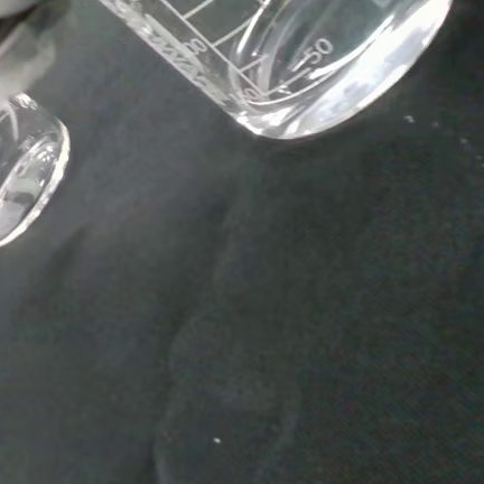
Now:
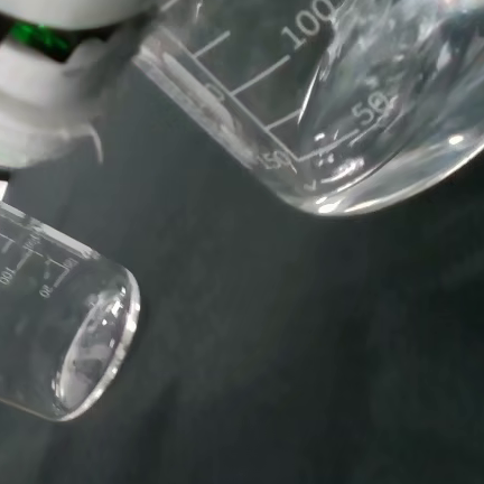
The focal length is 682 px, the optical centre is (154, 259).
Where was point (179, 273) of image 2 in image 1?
[106, 135]
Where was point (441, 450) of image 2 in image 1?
[256, 310]
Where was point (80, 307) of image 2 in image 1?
[13, 152]
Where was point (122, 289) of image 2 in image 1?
[55, 140]
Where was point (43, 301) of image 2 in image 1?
out of view
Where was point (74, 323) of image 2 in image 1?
[6, 165]
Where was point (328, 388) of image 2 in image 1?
[196, 254]
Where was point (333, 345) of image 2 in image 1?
[207, 221]
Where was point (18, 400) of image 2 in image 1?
out of view
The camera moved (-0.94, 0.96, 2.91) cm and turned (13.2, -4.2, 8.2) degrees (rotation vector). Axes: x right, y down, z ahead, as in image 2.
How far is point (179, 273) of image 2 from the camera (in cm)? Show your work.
In image 1: (106, 135)
Lens distortion: small
Without the rotation = (106, 135) rotated by (-13.2, 4.2, -8.2) degrees = (151, 298)
Parallax in x = 151 − 179 = -28 px
Pixels from centre = 151 − 154 = -3 px
Depth = (focal length × move right − pixels from centre × move ahead) ÷ parallax = (682 × (-0.94) − (-3) × 2.91) ÷ (-28) = (-641.08 − (-8.73)) ÷ (-28) = -632.35 ÷ (-28) = 22.6 cm
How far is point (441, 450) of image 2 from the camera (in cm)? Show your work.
In image 1: (256, 310)
Lens distortion: small
Without the rotation = (256, 310) rotated by (-13.2, 4.2, -8.2) degrees = (332, 455)
Parallax in x = 332 − 441 = -109 px
Pixels from centre = 332 − 154 = 178 px
Depth = (focal length × move right − pixels from centre × move ahead) ÷ parallax = (682 × (-0.94) − 178 × 2.91) ÷ (-109) = (-641.08 − 517.98) ÷ (-109) = -1159.06 ÷ (-109) = 10.6 cm
